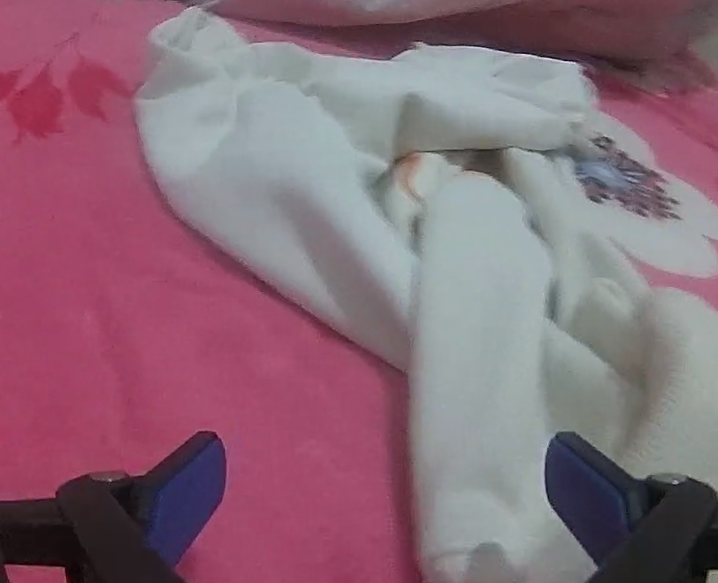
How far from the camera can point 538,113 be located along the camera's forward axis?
0.358 m

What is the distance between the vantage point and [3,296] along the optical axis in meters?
0.242

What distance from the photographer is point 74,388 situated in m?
0.219

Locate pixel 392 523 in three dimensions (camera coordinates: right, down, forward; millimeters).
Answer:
(11, 77, 211)

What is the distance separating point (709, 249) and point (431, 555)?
1.187 ft

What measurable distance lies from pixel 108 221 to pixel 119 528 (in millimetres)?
240

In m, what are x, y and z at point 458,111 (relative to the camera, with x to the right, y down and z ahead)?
(0.054, -0.098, 0.349)

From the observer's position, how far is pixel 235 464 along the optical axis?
8.43 inches

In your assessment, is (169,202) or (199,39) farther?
(199,39)

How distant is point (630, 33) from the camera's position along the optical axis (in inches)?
25.75

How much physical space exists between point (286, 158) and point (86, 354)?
0.127m

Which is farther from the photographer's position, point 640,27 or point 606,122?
point 640,27

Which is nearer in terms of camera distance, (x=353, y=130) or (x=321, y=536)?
(x=321, y=536)

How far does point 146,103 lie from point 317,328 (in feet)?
0.595

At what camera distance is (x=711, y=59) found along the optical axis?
1.863 meters

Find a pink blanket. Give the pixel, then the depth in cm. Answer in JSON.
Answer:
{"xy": [25, 303], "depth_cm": 24.2}

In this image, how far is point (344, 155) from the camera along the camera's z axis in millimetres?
305

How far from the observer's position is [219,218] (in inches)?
11.87
